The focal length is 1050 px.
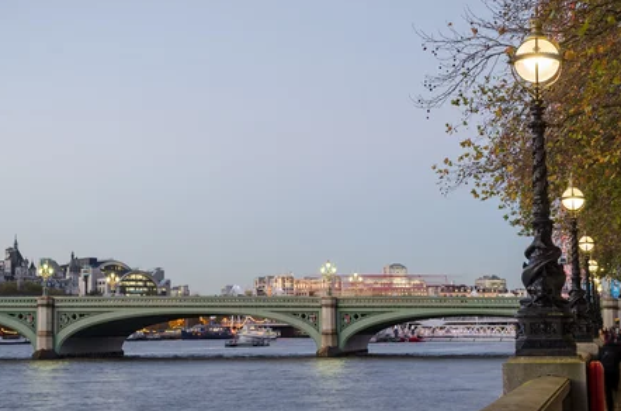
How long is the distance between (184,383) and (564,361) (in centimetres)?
5885

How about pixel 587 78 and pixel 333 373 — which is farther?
pixel 333 373

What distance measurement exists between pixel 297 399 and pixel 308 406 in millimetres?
4115

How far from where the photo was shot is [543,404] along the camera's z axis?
9729 mm

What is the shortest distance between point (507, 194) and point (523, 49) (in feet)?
37.0

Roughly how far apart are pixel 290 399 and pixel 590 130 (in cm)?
4005

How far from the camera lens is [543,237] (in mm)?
13527

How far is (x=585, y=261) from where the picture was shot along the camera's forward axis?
133ft

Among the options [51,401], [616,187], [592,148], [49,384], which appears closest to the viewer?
[592,148]

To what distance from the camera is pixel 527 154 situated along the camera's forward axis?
23381mm

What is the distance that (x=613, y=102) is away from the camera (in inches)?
740

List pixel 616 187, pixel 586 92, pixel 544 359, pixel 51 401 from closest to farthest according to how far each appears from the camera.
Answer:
1. pixel 544 359
2. pixel 586 92
3. pixel 616 187
4. pixel 51 401

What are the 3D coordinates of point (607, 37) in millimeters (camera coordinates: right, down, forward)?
(4561, -2581, 16341)

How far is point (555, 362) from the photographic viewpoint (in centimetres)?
1355

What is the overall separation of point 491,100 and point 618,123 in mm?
4458

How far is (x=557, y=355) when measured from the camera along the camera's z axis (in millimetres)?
13680

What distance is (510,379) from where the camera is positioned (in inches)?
523

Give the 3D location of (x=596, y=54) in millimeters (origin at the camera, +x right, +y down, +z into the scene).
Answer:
(4473, -2366, 16654)

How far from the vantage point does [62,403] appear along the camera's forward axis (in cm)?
5590

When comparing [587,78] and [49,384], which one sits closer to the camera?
[587,78]

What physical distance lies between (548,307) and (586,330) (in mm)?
13834

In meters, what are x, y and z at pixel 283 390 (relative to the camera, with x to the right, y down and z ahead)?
(-1.61, 10.81, 61.91)

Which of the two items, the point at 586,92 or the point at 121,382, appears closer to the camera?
the point at 586,92
